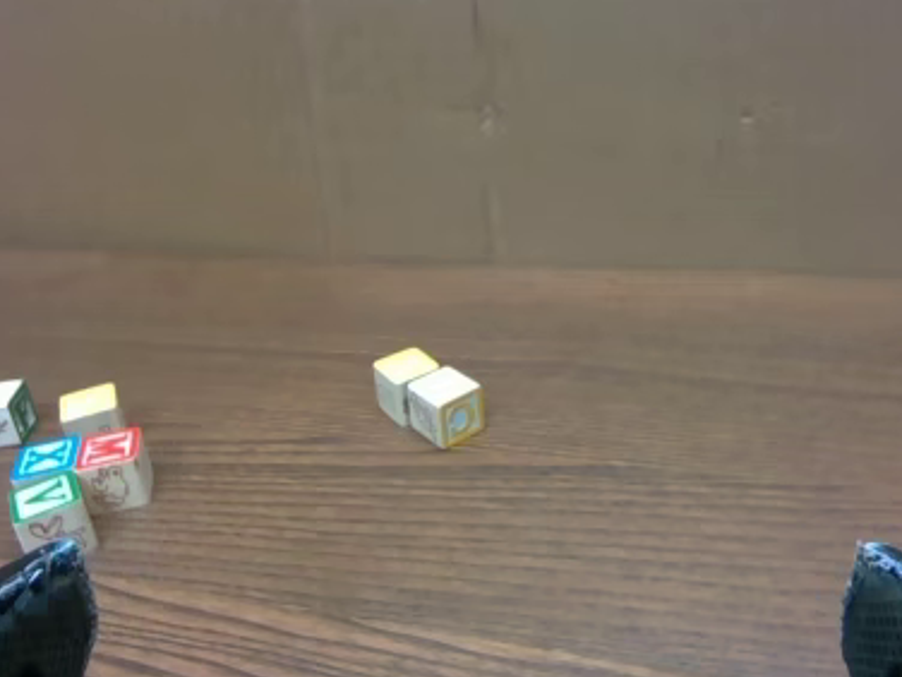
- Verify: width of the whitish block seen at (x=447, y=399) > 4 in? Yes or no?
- No
